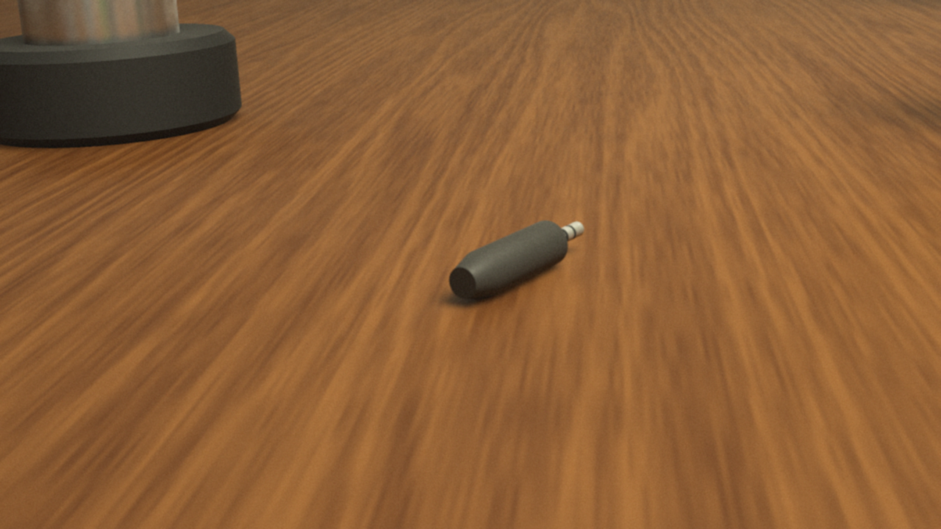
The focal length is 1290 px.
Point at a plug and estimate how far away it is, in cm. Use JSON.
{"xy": [512, 259], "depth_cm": 27.1}
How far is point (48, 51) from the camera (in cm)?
46.2
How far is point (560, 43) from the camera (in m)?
0.706
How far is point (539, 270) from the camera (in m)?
0.282
